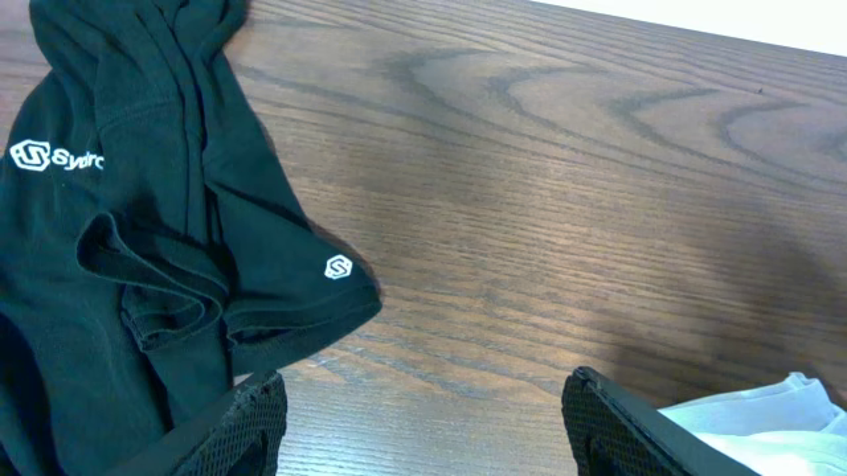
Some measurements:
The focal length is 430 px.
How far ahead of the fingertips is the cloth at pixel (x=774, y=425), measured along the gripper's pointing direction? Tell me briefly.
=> Close to 14.7 centimeters.
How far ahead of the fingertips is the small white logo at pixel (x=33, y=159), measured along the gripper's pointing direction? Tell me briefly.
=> Close to 21.5 centimeters.
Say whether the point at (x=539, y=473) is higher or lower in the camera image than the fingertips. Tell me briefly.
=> In the camera image, the point at (x=539, y=473) appears lower than the fingertips.
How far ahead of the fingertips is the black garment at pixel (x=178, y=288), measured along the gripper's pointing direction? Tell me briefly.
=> Close to 14.8 centimeters.
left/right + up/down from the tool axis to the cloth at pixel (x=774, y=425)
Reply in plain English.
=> 25.2 centimeters right and 18.4 centimeters down to line up with the cloth at pixel (x=774, y=425).
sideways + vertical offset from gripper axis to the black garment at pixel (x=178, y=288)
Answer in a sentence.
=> The sideways and vertical offset from the gripper's axis to the black garment at pixel (x=178, y=288) is 15.0 centimeters left and 6.9 centimeters down.
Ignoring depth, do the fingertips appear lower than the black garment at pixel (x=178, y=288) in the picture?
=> Yes.
